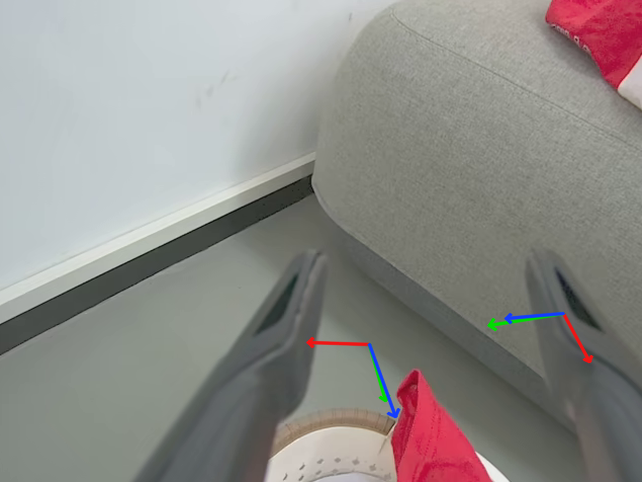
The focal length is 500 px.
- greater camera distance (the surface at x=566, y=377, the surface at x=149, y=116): The surface at x=149, y=116.
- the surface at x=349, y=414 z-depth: 34.2cm.
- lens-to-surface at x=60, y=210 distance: 47.9cm.
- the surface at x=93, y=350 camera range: 52.4cm.
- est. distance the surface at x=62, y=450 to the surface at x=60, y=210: 20.4cm.
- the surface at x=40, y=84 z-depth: 40.3cm.
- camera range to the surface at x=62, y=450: 45.2cm.
